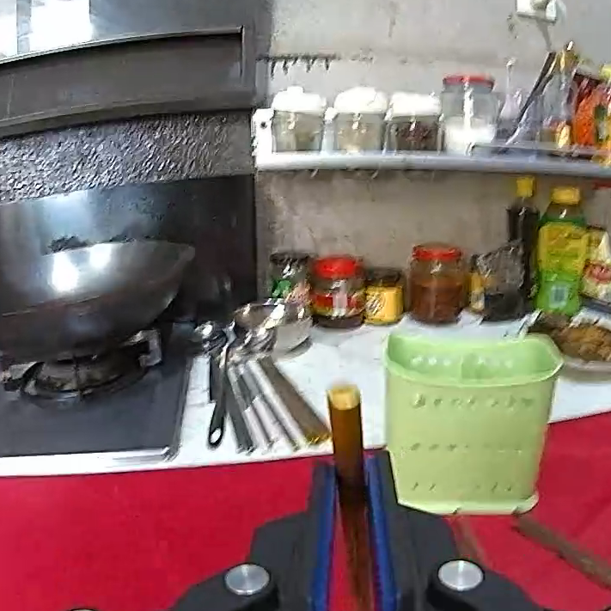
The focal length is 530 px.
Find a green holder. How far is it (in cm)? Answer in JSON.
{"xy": [472, 428], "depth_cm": 41.0}
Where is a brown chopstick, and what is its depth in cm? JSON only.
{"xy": [348, 449], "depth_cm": 10.9}
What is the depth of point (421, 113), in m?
0.76
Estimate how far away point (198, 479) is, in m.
0.48
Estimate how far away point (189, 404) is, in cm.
63.8
